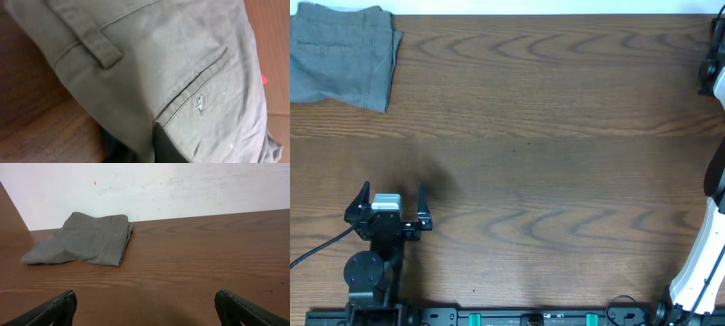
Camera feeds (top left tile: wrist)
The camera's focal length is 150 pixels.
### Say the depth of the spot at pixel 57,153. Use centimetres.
Looks like 10.9 centimetres.

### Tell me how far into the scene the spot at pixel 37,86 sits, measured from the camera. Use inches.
Estimated at 4.1 inches.

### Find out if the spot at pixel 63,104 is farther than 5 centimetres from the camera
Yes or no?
Yes.

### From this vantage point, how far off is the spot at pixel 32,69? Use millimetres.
Roughly 102 millimetres.

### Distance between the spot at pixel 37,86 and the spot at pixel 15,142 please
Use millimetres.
Straight line: 39 millimetres.

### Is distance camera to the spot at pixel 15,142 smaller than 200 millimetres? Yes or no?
Yes.

